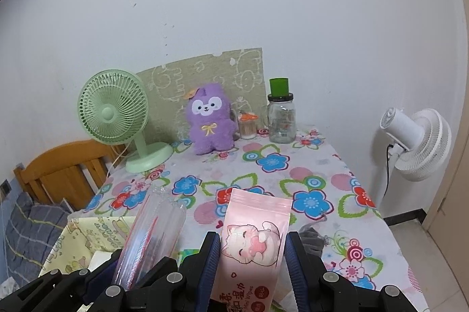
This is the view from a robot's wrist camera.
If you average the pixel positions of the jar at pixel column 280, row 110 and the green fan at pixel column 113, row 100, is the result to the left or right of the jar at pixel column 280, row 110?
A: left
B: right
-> A: left
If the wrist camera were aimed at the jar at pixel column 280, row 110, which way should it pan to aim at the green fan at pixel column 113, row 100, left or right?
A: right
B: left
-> B: left
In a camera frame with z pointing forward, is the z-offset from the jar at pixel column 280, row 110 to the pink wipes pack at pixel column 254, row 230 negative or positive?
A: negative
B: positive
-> A: negative
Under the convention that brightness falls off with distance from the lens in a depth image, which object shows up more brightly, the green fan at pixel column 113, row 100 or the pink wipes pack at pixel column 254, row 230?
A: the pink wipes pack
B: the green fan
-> A: the pink wipes pack
